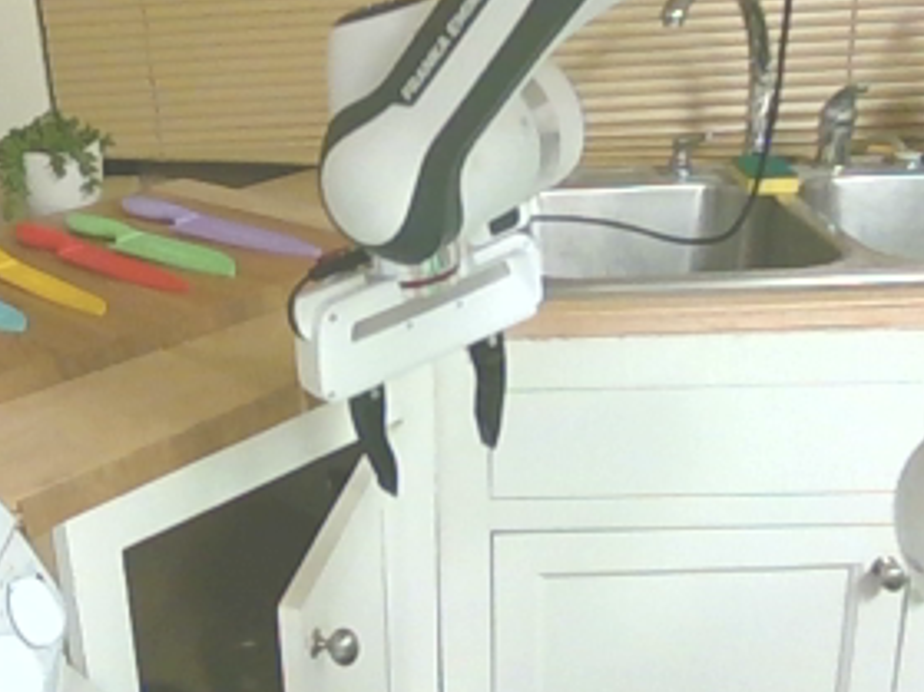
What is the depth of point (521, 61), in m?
0.672
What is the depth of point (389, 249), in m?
0.771
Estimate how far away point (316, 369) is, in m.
0.914
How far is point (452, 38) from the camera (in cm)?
68.9
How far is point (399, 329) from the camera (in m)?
0.934
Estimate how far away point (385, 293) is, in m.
0.918
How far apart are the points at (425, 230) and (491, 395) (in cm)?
28.5
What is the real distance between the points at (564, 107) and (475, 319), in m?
0.206
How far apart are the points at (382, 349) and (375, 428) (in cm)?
6.5
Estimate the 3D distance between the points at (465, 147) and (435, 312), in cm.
24.0
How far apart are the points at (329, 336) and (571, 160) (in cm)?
20.2
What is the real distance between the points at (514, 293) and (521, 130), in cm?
21.4
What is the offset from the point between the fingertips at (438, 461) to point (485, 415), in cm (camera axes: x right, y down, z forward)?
3.5, -3.6, -0.5
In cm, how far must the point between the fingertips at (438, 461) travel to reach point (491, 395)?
6.6
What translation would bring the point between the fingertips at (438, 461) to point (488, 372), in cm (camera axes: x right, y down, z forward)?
3.6, -7.0, -1.8
